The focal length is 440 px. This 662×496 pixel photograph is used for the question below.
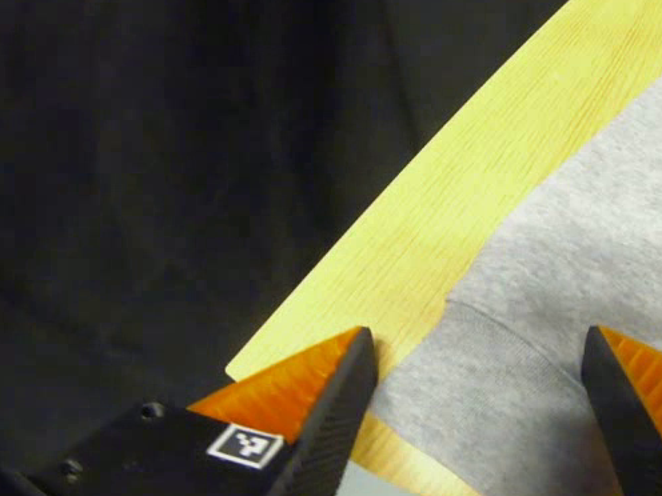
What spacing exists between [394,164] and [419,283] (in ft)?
2.066

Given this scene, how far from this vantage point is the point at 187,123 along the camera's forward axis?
1.306ft

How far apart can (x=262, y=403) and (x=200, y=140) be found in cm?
37.3

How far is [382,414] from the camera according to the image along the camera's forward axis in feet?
0.507

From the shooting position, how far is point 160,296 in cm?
47.5

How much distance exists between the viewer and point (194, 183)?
0.444 meters

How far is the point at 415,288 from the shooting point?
18.7cm

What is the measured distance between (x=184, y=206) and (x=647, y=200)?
0.423 metres

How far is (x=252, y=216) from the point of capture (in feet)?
1.777

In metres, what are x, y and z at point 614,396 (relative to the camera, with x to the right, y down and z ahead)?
(0.075, 0.054, 0.098)

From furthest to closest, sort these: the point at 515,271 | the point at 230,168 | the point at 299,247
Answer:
the point at 299,247, the point at 230,168, the point at 515,271

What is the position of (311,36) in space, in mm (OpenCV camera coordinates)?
(-43, -297, 488)

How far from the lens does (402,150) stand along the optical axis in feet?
2.539

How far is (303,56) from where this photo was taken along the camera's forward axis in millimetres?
492

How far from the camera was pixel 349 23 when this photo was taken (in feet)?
1.789

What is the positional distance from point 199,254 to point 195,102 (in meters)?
0.193

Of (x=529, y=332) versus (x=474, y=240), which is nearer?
(x=529, y=332)

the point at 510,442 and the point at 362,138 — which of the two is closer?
the point at 510,442

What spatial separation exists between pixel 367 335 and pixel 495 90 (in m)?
0.190

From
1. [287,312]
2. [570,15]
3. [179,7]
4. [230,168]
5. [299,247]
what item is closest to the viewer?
[287,312]

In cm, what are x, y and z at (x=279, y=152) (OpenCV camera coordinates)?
(-6.9, -13.2, 53.4)

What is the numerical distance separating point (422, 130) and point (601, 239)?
672 millimetres
